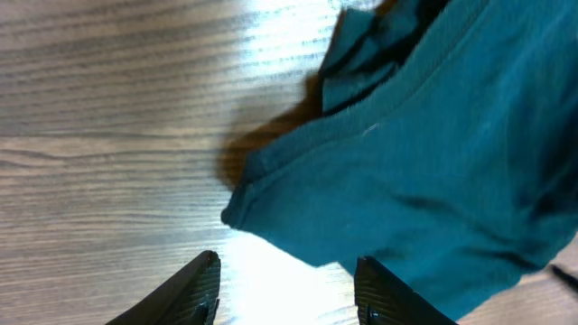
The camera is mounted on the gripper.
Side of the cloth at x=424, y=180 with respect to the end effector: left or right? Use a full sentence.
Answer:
To grasp the cloth at x=424, y=180, the jaws have to slide right.
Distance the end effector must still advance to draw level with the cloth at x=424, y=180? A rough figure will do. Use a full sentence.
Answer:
The forward offset of the cloth at x=424, y=180 from the gripper's fingertips along the tool axis is 9 centimetres.
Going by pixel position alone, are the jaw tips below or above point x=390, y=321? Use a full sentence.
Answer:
In the picture, the jaw tips are above point x=390, y=321.
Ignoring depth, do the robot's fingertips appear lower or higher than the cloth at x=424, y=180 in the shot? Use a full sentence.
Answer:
In the shot, the robot's fingertips appear lower than the cloth at x=424, y=180.
